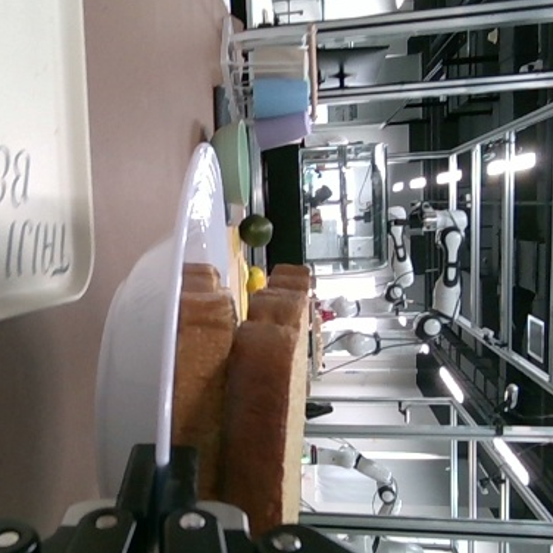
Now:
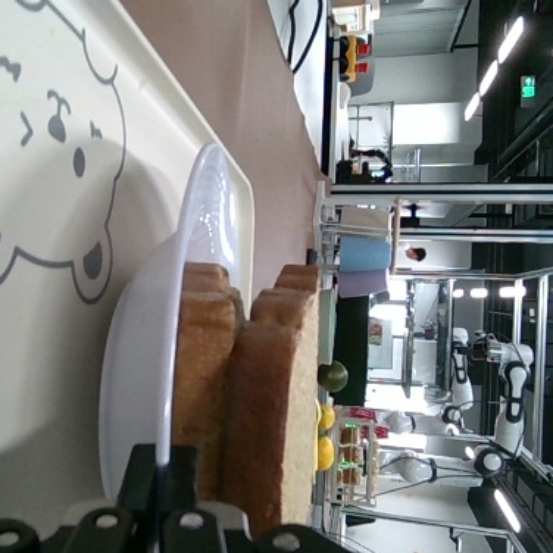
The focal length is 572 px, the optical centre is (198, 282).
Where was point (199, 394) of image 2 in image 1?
moved
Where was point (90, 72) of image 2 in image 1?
out of view
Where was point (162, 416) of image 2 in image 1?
moved
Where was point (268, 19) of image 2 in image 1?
out of view
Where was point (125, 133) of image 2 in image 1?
out of view
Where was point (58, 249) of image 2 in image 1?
out of view
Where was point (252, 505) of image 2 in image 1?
moved
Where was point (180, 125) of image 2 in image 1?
out of view
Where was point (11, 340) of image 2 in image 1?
out of view
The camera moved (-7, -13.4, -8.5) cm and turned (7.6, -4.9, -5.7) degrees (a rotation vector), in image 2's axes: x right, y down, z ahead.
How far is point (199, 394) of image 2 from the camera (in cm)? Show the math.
In image 1: it moved, so can't triangulate
Estimated depth ≈ 16.9 cm
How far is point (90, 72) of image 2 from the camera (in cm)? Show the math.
In image 1: out of view, so can't triangulate
Estimated depth ≈ 21.7 cm
